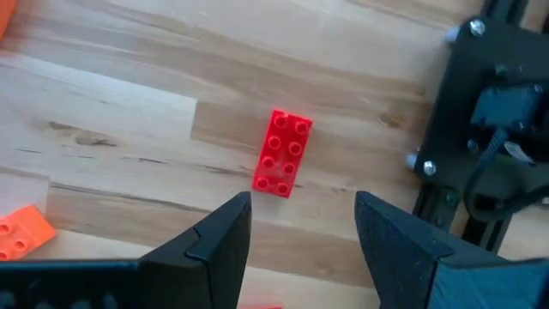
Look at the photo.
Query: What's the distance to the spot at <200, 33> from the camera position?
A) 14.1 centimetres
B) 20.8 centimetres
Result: B)
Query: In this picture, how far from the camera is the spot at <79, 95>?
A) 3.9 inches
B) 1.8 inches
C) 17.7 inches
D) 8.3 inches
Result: D)
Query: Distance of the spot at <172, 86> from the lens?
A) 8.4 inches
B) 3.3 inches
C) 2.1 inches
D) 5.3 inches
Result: A)
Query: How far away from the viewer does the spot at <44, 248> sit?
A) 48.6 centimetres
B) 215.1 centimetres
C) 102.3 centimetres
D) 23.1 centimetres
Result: D)
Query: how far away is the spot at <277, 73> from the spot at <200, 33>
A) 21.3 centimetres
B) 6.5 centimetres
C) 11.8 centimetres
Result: B)
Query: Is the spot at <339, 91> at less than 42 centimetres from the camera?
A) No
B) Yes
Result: B)
